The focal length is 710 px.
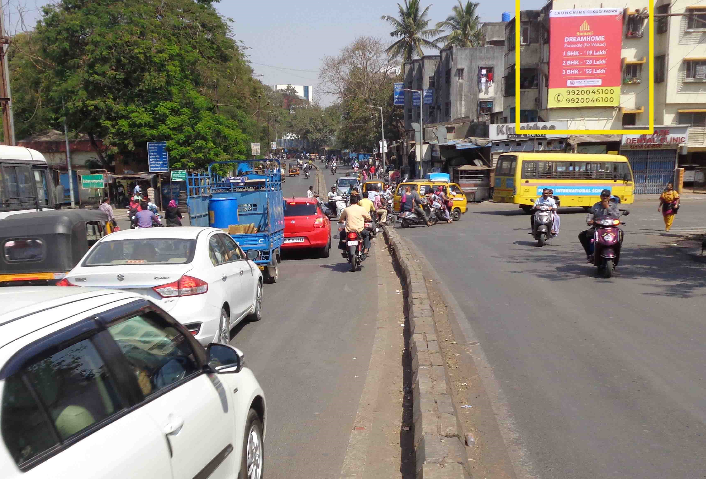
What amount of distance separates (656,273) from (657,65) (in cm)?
3550

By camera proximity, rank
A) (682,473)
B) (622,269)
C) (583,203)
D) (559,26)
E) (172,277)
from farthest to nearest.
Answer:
(559,26) → (583,203) → (622,269) → (172,277) → (682,473)

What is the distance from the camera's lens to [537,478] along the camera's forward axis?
478cm

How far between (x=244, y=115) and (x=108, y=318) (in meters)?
48.0

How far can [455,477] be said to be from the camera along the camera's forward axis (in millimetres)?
4322

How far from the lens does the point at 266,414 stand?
633cm

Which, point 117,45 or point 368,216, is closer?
point 368,216

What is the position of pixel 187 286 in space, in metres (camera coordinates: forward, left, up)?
(7.88, 1.85, -0.53)

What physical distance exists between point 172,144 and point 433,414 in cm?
3492

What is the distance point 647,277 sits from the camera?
43.9 feet

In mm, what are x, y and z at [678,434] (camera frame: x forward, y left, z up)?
(5411, -2456, -1470)

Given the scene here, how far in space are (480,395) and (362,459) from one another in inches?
70.0

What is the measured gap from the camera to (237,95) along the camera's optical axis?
51137 mm

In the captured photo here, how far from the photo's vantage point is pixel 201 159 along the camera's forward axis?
39437mm

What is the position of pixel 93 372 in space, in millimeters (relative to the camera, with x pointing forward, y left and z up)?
(2904, 1073, -552)

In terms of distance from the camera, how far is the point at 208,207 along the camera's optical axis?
53.9 ft

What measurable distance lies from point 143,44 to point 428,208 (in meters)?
18.4

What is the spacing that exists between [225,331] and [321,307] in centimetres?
337

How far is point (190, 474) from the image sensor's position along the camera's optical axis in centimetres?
329

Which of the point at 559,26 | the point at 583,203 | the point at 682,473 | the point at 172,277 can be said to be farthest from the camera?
the point at 559,26

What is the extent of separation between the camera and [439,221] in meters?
29.5

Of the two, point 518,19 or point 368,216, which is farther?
point 518,19

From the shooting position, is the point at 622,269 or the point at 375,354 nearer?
the point at 375,354
